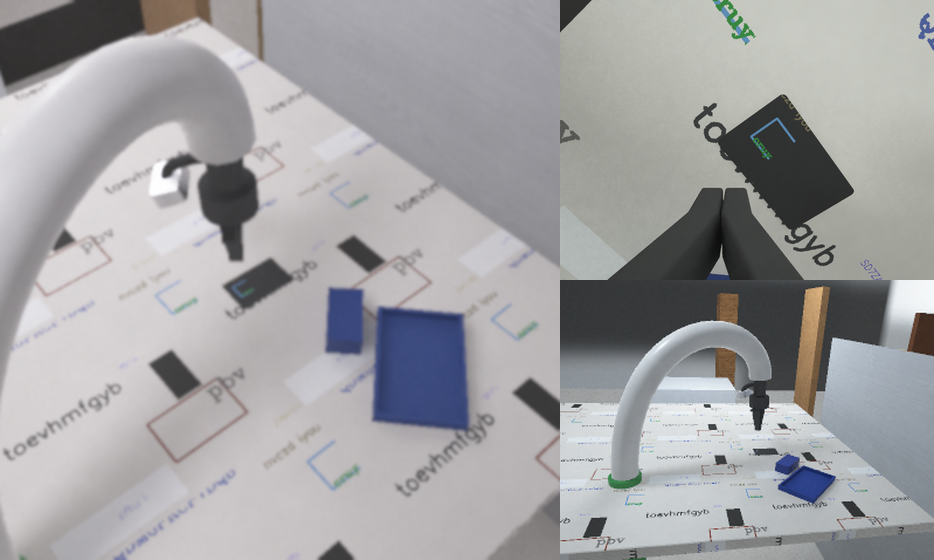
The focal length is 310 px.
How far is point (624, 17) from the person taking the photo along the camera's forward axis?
17.8 cm

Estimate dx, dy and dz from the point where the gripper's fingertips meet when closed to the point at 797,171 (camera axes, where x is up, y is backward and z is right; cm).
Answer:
(0.5, -9.2, 4.2)

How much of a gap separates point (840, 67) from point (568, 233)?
225 millimetres

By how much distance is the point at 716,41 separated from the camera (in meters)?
0.181

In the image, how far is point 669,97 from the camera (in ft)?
0.633

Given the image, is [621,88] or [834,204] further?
[834,204]

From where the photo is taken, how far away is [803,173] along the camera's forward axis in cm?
20.7

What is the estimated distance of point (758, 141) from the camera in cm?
20.0

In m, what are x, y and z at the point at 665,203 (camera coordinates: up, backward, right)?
(-0.046, -0.219, -0.058)

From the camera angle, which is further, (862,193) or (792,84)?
(862,193)

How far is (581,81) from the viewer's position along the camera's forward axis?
0.191 m

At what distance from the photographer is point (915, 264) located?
231 mm

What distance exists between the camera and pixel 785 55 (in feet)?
0.599

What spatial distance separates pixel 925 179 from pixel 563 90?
243mm

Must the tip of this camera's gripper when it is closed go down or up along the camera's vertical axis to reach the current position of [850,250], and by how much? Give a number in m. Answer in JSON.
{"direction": "down", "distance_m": 0.055}

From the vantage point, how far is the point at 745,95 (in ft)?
0.628

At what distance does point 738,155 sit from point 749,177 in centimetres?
1.7

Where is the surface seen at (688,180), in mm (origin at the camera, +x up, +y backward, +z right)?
(-28, -212, -40)

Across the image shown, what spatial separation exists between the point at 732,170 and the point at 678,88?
6.4cm

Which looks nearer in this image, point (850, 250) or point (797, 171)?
point (797, 171)

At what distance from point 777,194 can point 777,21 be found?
0.112 m

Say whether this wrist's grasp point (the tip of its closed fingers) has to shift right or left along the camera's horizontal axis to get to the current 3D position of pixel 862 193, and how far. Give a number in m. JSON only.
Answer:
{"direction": "right", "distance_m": 0.088}

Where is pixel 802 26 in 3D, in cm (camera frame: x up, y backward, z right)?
(6.5, -17.7, 3.2)

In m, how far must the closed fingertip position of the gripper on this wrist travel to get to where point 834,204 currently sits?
0.123

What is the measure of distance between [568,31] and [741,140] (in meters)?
0.121
